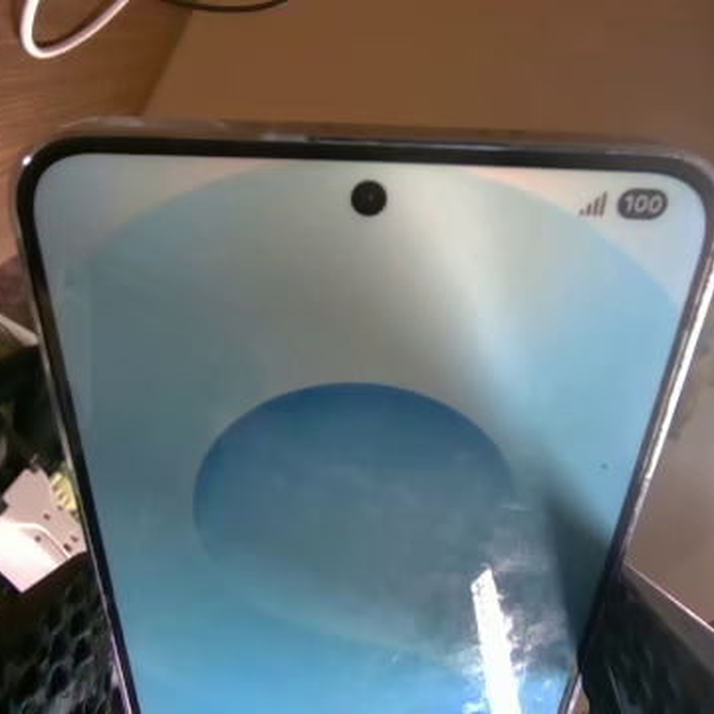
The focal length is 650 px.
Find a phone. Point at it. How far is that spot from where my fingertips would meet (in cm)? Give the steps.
Where the fingertips would meet: at (345, 586), depth ≈ 9.5 cm
Phone: at (371, 324), depth ≈ 7.0 cm
Forward = object depth - fingertip depth = 7.0 - 9.5 = -2.5 cm
Right of the fingertips ≈ 0.3 cm
Down from the fingertips ≈ -3.7 cm
Distance = √(forward² + right² + down²) = √((-2.5)² + 0.3² + (-3.7)²) = 4.5 cm
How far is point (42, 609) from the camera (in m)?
0.07
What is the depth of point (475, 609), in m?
0.09
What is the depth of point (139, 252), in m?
0.07
